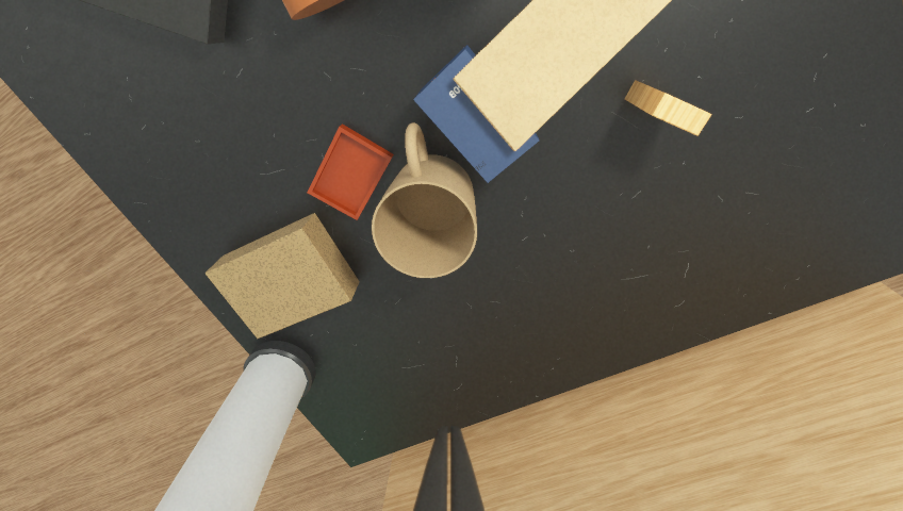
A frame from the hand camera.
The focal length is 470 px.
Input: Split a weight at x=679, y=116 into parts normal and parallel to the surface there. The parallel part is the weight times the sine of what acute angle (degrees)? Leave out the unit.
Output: 0
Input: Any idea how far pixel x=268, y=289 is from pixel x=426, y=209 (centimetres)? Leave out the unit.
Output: 20
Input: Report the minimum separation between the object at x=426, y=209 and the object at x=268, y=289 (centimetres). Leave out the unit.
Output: 9
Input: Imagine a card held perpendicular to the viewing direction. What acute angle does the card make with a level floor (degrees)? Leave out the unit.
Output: 27
